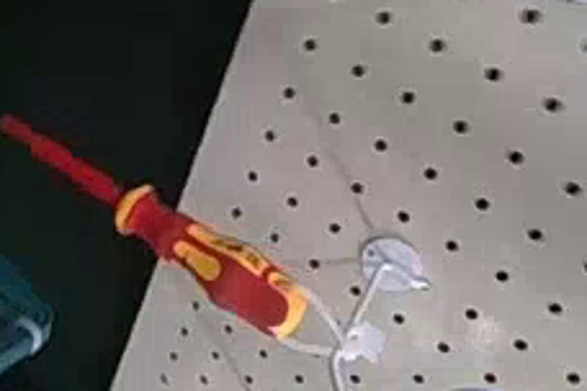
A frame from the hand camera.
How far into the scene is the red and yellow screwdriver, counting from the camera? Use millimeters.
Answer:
Estimated at 246 millimetres.
